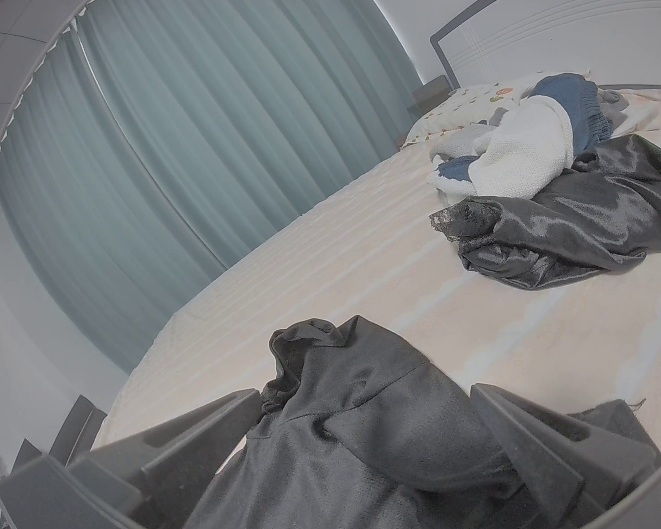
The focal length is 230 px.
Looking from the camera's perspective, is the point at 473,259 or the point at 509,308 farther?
the point at 473,259

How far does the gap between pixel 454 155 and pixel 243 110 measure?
1.331 m

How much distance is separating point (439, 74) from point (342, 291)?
1464 mm

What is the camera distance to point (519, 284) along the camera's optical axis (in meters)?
0.143

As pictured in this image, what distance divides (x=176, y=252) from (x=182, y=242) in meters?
0.087

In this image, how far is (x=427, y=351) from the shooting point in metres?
0.156

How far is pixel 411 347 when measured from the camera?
0.157 m

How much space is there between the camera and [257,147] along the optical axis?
1.256 m

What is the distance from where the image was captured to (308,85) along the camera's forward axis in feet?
3.808

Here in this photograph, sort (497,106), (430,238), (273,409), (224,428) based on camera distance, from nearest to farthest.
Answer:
(224,428) → (273,409) → (430,238) → (497,106)

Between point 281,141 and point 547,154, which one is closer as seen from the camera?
point 547,154

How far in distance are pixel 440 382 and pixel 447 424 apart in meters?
0.029

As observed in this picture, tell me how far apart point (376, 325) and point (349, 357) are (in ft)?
0.132

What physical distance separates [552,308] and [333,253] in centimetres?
35.0

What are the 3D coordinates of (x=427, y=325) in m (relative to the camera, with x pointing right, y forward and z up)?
(0.080, 0.175, -0.050)

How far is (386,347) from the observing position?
0.162 metres

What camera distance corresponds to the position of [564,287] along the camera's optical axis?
0.116 metres

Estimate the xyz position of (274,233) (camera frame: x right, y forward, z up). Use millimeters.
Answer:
(-358, 1450, 196)

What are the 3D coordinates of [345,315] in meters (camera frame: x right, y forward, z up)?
(0.016, 0.256, -0.057)

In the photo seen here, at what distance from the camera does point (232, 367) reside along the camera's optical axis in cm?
31.3

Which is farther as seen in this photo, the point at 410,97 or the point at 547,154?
the point at 410,97

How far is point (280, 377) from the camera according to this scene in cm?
18.4

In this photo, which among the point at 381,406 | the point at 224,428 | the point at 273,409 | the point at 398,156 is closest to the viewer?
the point at 224,428
